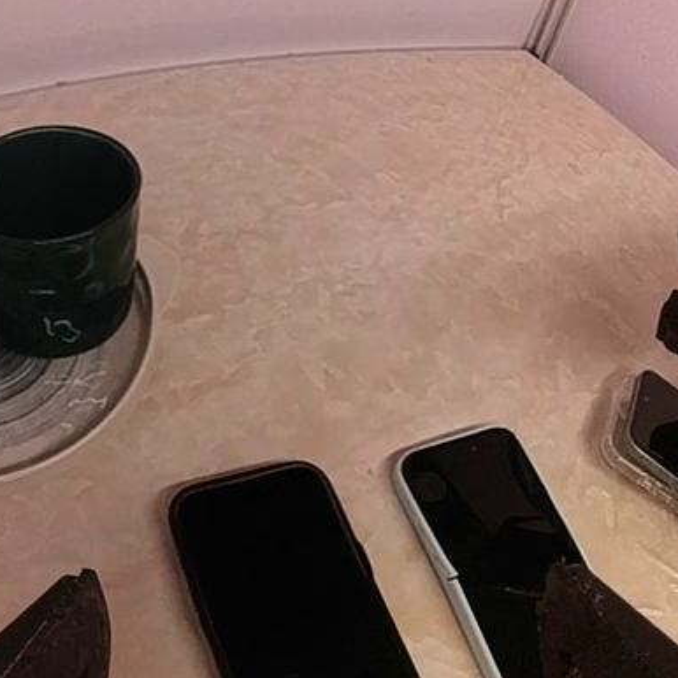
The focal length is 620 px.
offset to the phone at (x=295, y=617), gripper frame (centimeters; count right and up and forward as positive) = (-1, -13, 9)
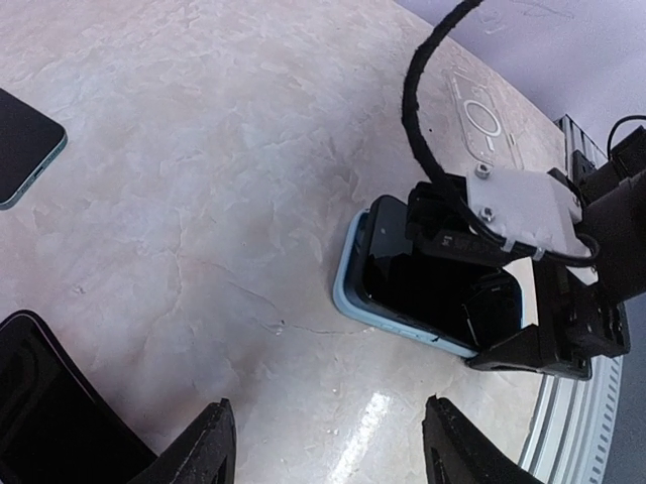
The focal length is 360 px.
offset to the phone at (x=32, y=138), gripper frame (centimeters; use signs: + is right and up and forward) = (-20, 7, 13)
